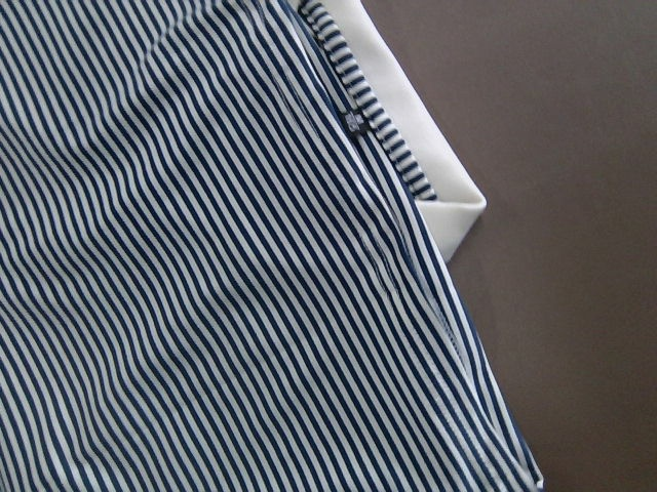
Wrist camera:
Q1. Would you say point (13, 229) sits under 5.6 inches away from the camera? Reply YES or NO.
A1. NO.

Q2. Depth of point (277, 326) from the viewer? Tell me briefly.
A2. In this image, the depth of point (277, 326) is roughly 10.0 inches.

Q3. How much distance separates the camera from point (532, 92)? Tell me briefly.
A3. In this image, the depth of point (532, 92) is roughly 9.9 inches.

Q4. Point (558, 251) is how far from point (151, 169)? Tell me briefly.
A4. Measured point to point, point (151, 169) and point (558, 251) are 8.7 inches apart.

